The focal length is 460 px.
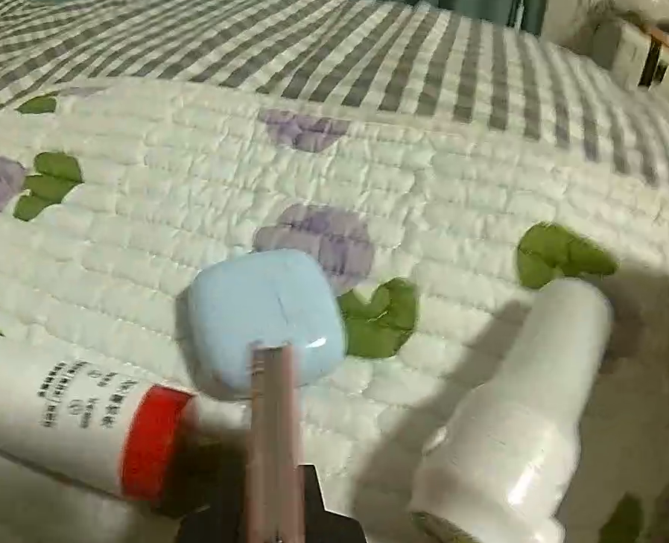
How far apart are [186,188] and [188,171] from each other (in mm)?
10

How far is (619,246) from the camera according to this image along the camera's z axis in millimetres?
175

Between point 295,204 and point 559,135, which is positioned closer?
point 295,204

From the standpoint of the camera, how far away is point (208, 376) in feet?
0.464

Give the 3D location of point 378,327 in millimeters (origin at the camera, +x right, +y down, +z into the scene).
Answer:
(15, 19, 158)

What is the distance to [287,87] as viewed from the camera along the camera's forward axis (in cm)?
23.2

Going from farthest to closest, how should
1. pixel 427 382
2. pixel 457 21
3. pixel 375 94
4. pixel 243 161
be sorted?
pixel 457 21 → pixel 375 94 → pixel 243 161 → pixel 427 382

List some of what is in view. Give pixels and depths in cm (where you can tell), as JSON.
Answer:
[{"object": "thin reddish-brown compact case", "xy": [274, 446]}, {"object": "light blue case", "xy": [267, 316], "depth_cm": 14.0}, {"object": "white bottle", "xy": [516, 416], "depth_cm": 11.1}]

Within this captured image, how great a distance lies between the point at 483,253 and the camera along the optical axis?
173mm

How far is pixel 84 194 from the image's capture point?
176mm

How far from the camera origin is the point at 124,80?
0.222 meters

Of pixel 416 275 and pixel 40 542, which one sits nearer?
pixel 40 542

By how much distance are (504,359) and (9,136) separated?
9.70 inches

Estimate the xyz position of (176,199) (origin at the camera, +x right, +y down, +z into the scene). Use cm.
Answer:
(-6.3, -3.1, 18.0)

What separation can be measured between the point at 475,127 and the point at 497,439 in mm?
151

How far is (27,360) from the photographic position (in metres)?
0.108

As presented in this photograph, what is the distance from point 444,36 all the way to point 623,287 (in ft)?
0.692

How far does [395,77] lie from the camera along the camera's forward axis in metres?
0.234
